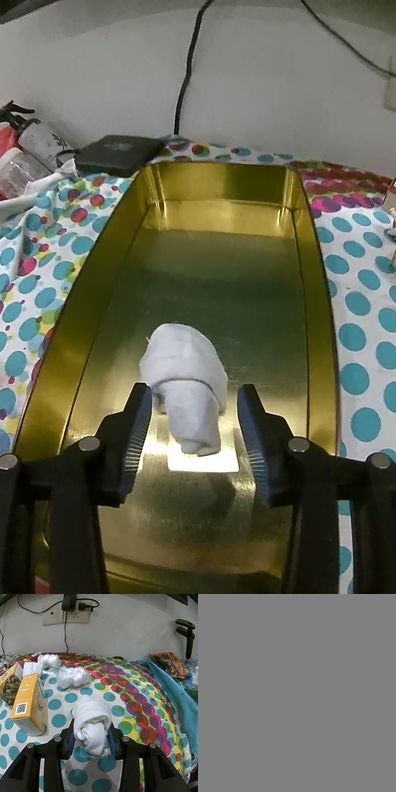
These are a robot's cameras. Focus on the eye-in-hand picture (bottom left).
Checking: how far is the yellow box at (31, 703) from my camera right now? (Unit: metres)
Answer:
0.088 metres
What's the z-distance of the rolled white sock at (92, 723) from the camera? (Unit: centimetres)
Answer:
8.6 centimetres
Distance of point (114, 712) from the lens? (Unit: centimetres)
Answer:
15.9 centimetres
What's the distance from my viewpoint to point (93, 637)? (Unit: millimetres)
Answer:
280 millimetres
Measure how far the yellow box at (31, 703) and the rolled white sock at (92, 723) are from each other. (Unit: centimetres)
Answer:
7.4 centimetres
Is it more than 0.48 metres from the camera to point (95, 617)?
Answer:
Nope
